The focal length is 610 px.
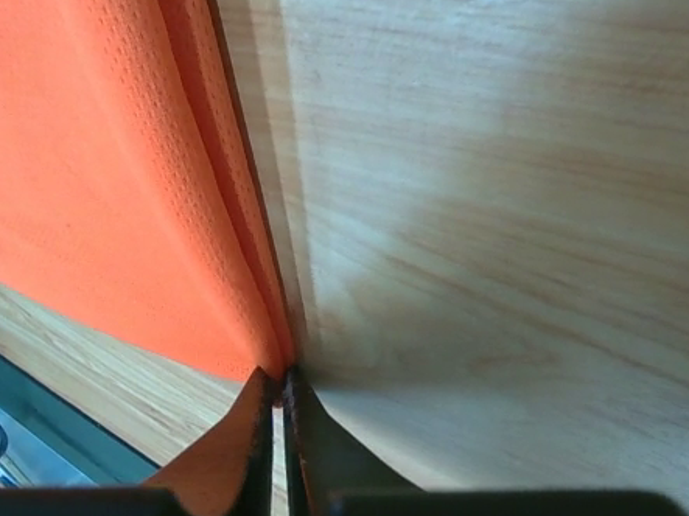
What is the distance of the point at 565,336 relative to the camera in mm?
89

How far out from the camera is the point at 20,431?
1.607ft

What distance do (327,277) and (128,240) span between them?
50 millimetres

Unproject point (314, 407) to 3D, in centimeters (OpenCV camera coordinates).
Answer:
(-0.6, 2.8, 11.2)

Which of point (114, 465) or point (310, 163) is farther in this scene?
point (114, 465)

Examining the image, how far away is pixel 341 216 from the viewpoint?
10.1 centimetres

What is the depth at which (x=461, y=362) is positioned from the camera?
0.106 metres

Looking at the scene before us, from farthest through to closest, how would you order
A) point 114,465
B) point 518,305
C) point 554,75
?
point 114,465, point 518,305, point 554,75

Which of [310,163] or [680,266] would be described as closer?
[680,266]

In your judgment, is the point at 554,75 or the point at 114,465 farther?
the point at 114,465

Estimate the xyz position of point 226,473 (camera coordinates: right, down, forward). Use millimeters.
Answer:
(-16, 30, 80)

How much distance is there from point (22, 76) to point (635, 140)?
0.109 metres

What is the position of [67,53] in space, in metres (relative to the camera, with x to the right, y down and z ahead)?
(-0.049, -0.036, 0.104)

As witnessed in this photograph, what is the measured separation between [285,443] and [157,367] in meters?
0.120

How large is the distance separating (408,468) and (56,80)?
0.370ft

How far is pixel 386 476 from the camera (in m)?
0.082

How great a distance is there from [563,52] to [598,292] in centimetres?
3.2

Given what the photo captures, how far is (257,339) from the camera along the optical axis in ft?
0.421

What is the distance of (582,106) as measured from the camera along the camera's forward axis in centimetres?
6.9

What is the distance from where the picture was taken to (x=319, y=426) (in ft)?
0.332

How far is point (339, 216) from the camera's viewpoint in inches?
3.99

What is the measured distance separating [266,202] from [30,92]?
0.183 feet

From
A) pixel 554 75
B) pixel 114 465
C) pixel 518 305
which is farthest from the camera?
pixel 114 465
